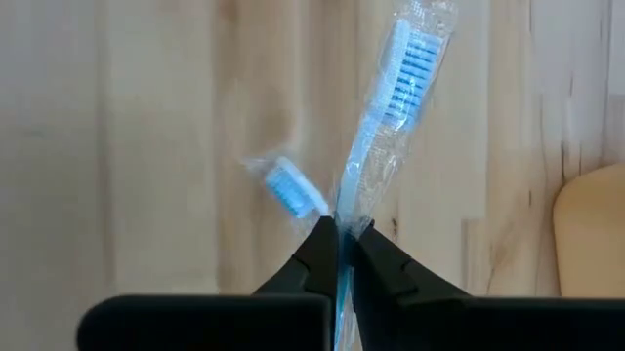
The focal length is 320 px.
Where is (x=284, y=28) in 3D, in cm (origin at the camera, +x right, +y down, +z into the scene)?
(-1.4, -7.5, 16.1)

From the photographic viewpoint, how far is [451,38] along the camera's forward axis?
0.651 ft

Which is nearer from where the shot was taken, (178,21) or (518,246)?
(178,21)

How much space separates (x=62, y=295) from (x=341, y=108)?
154mm

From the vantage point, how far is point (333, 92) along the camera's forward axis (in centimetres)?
17.1

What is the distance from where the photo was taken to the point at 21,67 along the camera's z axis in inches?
4.88

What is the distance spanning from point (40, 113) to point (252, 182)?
0.090 metres

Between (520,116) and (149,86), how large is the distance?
0.234 metres

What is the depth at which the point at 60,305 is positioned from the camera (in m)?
0.131

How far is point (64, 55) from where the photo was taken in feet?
0.422

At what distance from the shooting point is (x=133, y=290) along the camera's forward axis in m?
0.141

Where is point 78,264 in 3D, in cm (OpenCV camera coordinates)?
(-9.9, 3.7, 13.3)

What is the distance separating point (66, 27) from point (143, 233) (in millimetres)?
91

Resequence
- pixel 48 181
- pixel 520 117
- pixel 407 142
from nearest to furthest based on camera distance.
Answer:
pixel 48 181 < pixel 407 142 < pixel 520 117

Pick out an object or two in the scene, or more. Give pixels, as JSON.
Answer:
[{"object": "blue toothbrush", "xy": [385, 107]}]

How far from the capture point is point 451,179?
20.3cm

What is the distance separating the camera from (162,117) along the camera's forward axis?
14.2cm

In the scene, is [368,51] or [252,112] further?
[368,51]
